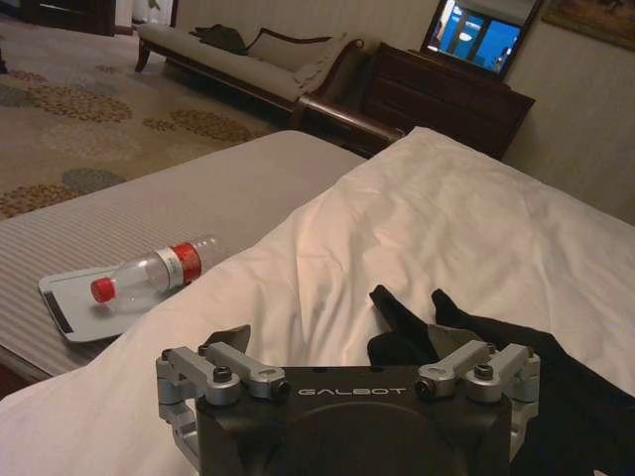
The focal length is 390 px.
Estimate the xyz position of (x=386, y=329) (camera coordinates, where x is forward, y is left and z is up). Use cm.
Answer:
(43.7, -7.6, -9.7)

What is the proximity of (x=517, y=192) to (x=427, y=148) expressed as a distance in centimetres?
33.0

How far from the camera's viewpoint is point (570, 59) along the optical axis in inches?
108.10

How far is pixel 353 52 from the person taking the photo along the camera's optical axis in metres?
2.580

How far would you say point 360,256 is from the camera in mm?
538

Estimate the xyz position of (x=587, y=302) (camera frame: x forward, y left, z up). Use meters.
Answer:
(0.636, -0.441, -0.099)

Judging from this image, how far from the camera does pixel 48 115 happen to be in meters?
2.002

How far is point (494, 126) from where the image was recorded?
2.648m

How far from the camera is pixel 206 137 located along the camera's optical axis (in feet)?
8.042

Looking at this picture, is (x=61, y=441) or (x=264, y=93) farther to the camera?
(x=264, y=93)

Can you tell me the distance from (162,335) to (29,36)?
372.7 cm

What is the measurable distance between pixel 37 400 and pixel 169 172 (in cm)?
78.0

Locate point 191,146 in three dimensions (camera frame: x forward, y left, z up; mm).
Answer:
(2265, 728, 558)

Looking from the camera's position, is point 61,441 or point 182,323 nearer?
point 61,441

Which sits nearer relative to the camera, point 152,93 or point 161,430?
point 161,430

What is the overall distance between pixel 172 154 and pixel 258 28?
6.104ft

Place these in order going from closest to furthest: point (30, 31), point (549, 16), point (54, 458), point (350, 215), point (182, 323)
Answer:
point (54, 458)
point (182, 323)
point (350, 215)
point (549, 16)
point (30, 31)

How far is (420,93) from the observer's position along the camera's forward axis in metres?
2.728

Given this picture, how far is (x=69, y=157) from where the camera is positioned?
1736 millimetres

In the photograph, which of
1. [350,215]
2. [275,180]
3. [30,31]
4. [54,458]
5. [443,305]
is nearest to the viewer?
[54,458]

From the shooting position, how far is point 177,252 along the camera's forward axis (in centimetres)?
59.7

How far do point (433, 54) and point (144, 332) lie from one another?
323.3 centimetres

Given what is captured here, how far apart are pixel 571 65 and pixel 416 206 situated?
9.217 ft
